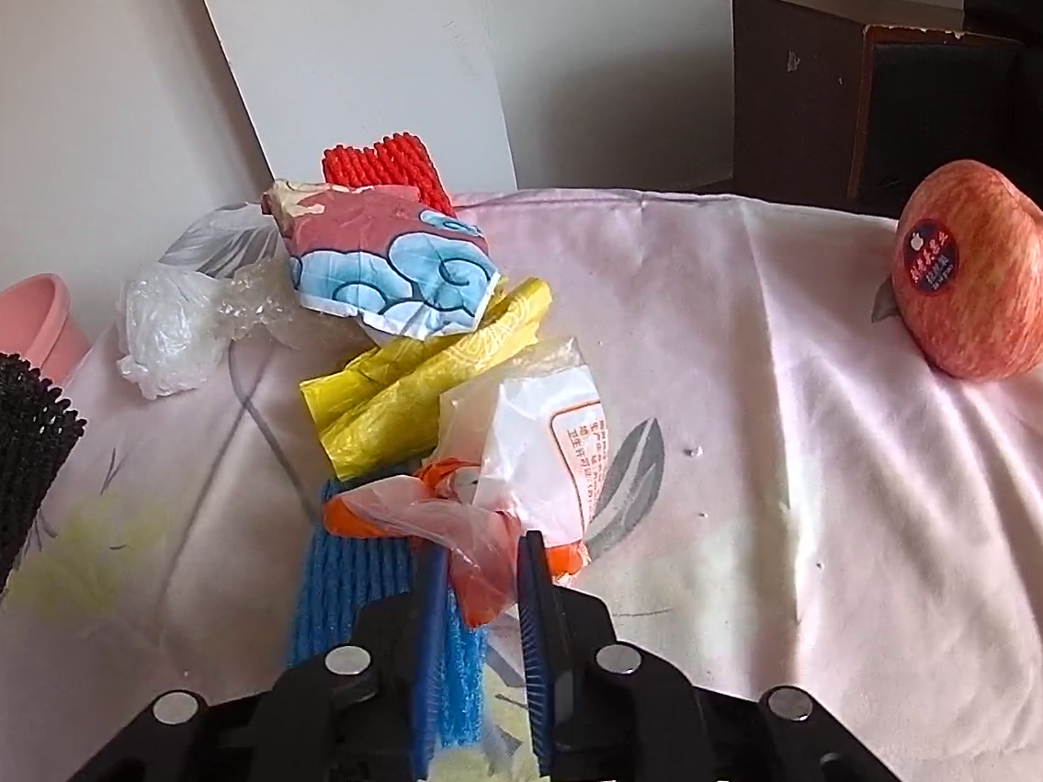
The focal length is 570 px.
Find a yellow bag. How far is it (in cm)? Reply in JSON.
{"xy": [377, 412], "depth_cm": 17.4}
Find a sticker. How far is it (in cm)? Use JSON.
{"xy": [928, 250], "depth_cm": 14.6}
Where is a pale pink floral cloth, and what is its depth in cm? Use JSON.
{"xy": [842, 520], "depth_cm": 14.3}
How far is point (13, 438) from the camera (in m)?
0.140
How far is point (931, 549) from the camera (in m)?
0.127
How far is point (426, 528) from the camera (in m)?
0.127
